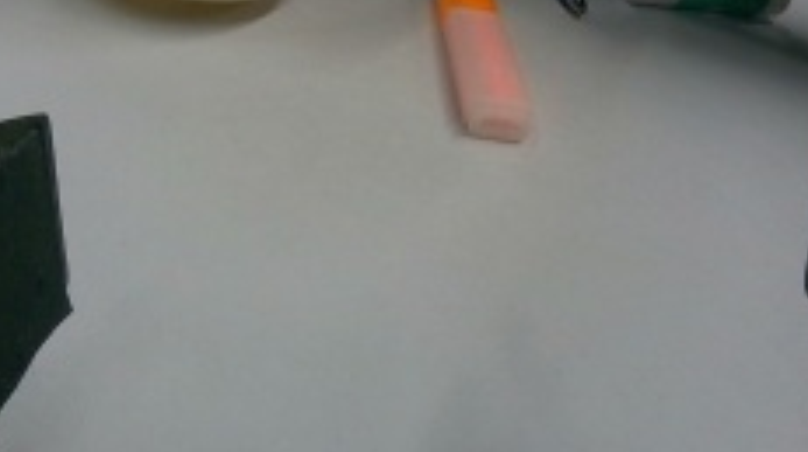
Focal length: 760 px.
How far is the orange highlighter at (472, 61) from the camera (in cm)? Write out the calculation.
Real span ≈ 2.9 cm
Edges: (444, 70), (511, 50)
Span in the image = √((511 - 444)² + (70 - 50)²) = 70 px
Depth = focal length · real span / span in the image = 760 · 2.9 / 70 = 31.5 cm
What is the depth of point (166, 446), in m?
0.165
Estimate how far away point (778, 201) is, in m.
0.290
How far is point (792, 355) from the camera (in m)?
0.223
